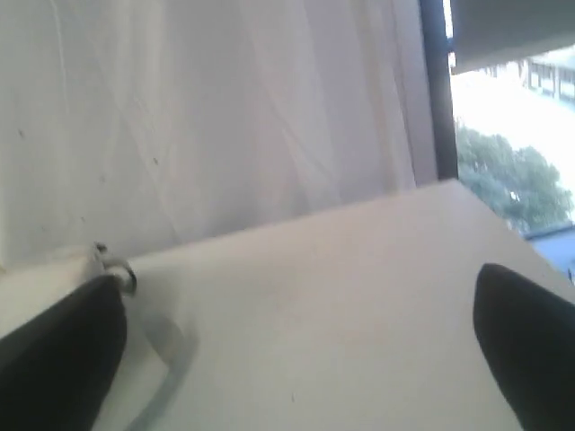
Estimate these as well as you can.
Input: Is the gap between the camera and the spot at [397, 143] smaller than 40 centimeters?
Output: no
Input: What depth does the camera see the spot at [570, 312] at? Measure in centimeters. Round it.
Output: roughly 9 centimeters
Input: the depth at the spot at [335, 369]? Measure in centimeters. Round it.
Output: roughly 45 centimeters
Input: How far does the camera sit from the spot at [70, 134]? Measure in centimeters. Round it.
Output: roughly 75 centimeters
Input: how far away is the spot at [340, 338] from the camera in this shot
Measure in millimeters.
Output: roughly 486 millimeters
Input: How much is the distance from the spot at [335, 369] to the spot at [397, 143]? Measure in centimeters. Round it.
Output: roughly 49 centimeters
